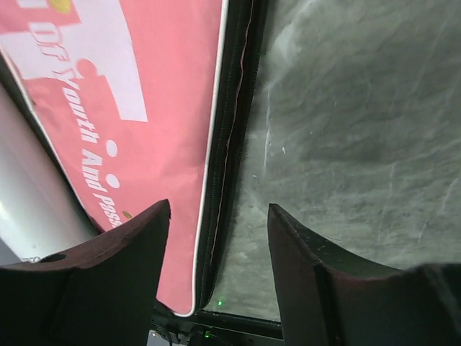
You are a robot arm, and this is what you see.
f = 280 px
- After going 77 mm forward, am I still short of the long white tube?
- No
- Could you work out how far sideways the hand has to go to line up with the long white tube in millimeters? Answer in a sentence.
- I'd say 152 mm left.
